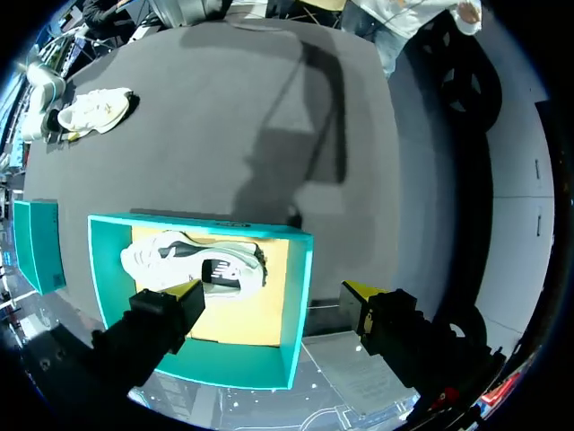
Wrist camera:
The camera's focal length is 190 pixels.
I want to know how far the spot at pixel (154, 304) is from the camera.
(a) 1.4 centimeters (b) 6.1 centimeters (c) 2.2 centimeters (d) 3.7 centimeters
(b)
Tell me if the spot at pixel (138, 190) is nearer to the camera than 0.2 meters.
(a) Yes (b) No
(b)
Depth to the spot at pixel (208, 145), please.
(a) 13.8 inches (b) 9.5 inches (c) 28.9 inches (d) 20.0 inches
(a)
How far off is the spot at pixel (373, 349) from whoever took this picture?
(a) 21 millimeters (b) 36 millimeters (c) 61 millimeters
(c)
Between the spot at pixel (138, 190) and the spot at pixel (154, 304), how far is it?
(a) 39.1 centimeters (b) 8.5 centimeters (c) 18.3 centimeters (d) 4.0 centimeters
(a)
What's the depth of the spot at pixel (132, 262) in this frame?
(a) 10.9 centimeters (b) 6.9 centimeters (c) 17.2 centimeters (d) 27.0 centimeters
(d)
